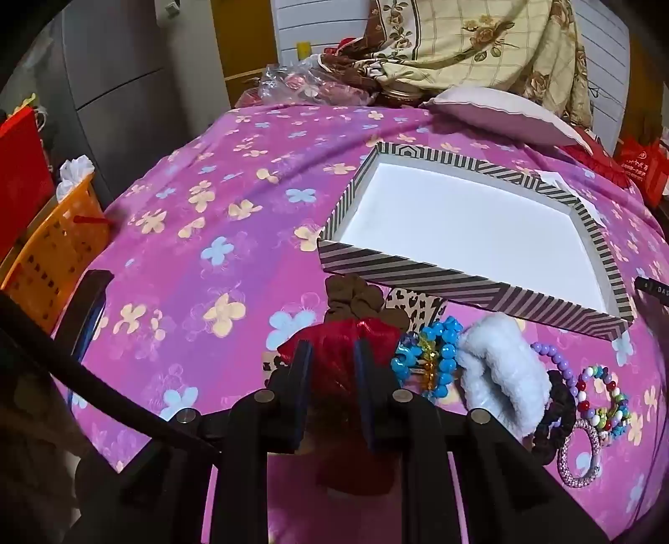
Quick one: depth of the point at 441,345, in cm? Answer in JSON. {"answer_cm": 15.1}
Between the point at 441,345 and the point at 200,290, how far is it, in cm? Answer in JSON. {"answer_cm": 21.4}
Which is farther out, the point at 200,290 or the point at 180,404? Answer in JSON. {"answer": "point at 200,290"}
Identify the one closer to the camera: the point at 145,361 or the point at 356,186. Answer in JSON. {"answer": "point at 145,361"}
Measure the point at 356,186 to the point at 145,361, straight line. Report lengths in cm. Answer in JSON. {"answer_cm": 27.8}
